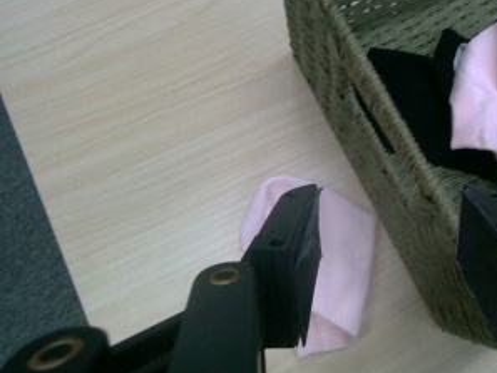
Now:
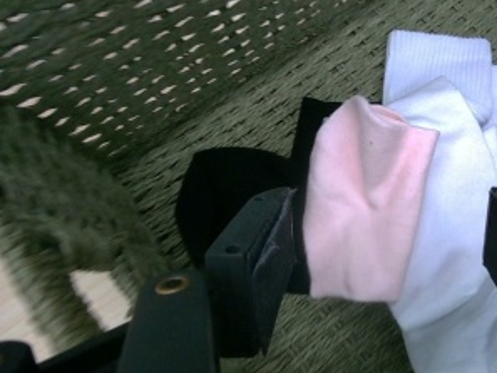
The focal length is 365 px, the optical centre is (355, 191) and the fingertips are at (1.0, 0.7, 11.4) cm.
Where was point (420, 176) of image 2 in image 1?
out of view
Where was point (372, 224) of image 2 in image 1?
out of view
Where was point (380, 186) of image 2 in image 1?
out of view
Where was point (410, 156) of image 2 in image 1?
out of view
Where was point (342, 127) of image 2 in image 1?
[489, 39]
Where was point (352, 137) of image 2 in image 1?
[495, 46]
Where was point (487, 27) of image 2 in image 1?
out of view
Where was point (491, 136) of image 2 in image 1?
out of view
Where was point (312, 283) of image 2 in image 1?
[453, 137]
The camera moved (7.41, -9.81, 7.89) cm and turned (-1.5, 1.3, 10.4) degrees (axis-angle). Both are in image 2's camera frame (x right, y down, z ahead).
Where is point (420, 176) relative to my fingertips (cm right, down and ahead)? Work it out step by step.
Match in image 1: out of view, so can't triangulate
Estimated depth ~ 16.6 cm
Right of the camera = (x - centre x) * depth / focal length = (420 - 355) * 16.6 / 365 = 3.0 cm
Down from the camera = (y - centre y) * depth / focal length = (176 - 191) * 16.6 / 365 = -0.7 cm
Offset = (right, down, depth) - fingertips = (3.0, -0.7, 16.6) - (1.0, 0.7, 11.4) = (2.0, -1.4, 5.2) cm
Between the fingers? no
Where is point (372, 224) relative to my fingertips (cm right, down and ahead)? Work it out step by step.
Match in image 1: out of view, so can't triangulate
Estimated depth ~ 17.0 cm
Right of the camera = (x - centre x) * depth / focal length = (372 - 355) * 17.0 / 365 = 0.8 cm
Down from the camera = (y - centre y) * depth / focal length = (224 - 191) * 17.0 / 365 = 1.5 cm
Offset = (right, down, depth) - fingertips = (0.8, 1.5, 17.0) - (1.0, 0.7, 11.4) = (-0.2, 0.8, 5.6) cm
Between the fingers? no
